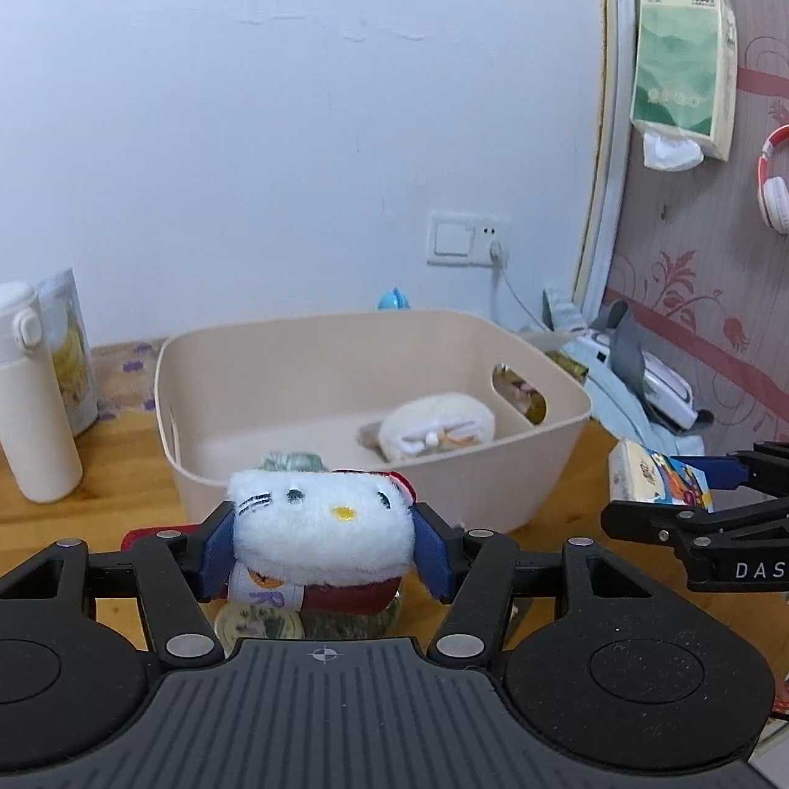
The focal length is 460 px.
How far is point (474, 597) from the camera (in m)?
0.075
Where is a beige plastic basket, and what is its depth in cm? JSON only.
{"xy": [240, 392], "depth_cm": 40.1}
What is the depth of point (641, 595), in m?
0.067
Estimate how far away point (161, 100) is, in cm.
46.2
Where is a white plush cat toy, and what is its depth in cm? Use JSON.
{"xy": [315, 539], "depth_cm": 12.7}
